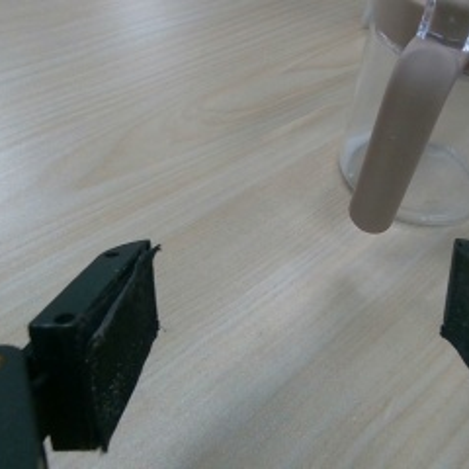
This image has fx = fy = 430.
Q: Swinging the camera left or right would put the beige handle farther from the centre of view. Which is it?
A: left
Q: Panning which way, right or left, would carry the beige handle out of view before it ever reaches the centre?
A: left
